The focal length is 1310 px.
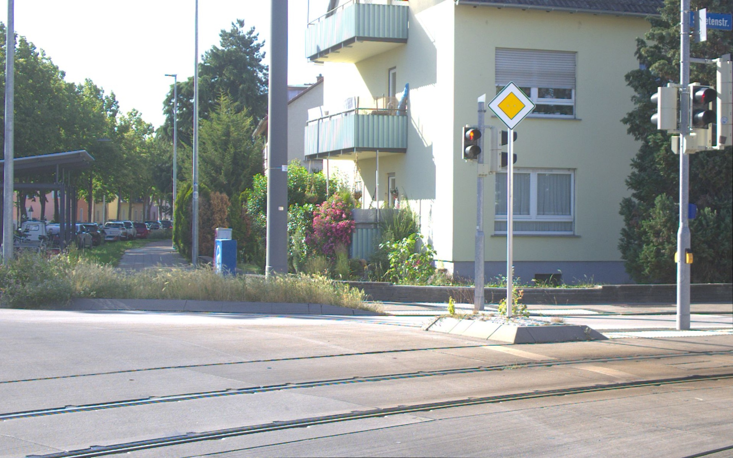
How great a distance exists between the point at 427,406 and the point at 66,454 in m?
3.18

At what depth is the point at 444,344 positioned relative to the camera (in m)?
14.3

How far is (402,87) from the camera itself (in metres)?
34.7

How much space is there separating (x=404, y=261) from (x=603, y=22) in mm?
7496

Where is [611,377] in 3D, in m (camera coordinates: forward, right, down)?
(11.93, 2.26, 1.39)

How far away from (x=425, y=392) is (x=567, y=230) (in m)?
20.6

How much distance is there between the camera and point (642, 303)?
2462cm

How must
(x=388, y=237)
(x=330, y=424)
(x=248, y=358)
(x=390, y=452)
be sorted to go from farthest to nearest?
(x=388, y=237), (x=248, y=358), (x=330, y=424), (x=390, y=452)

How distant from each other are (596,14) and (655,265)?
22.5 feet

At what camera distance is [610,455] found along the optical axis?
325 inches

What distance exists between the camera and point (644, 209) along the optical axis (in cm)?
2774

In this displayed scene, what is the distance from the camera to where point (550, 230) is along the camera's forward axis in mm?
30799

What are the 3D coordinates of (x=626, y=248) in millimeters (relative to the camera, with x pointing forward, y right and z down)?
(31103, 6243, 565)

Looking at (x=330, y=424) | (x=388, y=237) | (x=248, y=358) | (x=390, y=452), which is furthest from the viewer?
(x=388, y=237)

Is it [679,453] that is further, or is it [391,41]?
[391,41]

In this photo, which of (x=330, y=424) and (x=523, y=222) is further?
(x=523, y=222)

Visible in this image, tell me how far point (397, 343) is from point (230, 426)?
5.60 meters

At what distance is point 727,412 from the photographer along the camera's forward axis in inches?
400

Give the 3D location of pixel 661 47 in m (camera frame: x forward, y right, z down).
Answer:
(31.31, 7.12, -4.21)

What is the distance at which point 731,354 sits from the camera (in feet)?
46.6

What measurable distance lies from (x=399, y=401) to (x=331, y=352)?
301cm

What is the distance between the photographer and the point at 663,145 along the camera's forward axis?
28428mm

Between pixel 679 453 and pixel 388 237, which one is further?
pixel 388 237
